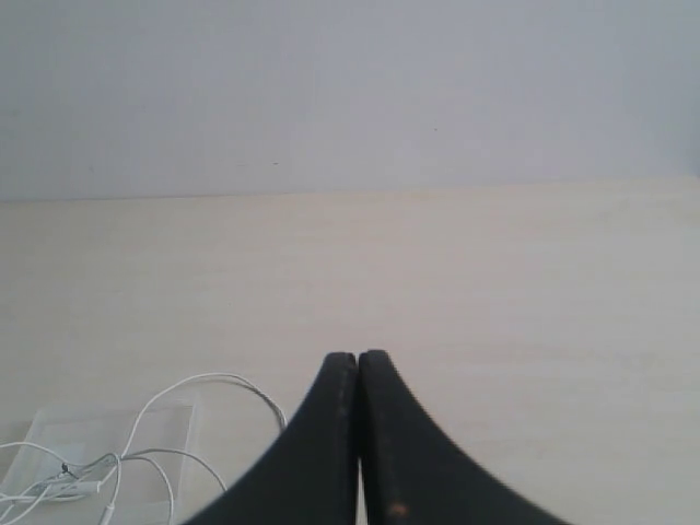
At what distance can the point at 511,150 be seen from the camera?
2.284 feet

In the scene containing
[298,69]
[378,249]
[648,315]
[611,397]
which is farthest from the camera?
[298,69]

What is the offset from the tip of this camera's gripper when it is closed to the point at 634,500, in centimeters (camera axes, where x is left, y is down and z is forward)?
(-16.5, 11.7, 19.7)

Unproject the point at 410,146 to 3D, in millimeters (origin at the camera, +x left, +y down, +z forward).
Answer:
(-81, -124, 697)

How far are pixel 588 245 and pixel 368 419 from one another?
545 mm

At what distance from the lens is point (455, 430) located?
366mm

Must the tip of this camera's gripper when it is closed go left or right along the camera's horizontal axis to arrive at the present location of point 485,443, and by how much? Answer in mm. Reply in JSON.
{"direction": "right", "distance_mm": 88}

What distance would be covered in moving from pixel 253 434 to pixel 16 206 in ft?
1.82

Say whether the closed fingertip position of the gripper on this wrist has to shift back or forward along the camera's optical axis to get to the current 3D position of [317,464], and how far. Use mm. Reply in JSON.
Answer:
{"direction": "back", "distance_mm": 45}

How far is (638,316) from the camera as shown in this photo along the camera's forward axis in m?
0.47

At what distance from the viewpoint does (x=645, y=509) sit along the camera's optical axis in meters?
0.31

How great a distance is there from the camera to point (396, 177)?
2.364ft

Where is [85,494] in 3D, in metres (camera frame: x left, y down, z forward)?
(0.161, 0.155, 0.333)

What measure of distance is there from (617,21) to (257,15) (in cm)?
40.9

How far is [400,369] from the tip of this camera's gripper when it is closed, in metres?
0.31

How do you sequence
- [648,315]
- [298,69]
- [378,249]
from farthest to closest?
[298,69], [378,249], [648,315]

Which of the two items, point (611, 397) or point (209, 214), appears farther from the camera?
point (209, 214)

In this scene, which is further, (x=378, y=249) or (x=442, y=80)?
(x=442, y=80)

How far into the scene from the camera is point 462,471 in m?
0.07

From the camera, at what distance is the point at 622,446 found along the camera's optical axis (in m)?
0.35

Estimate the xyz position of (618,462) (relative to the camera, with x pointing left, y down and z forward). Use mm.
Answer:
(-168, 138, 339)

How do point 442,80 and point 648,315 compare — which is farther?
point 442,80

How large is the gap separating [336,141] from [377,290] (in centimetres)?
25.6

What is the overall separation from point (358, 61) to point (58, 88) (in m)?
0.37

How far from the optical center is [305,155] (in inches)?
27.90

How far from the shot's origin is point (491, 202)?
0.68m

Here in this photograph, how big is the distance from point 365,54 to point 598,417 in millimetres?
461
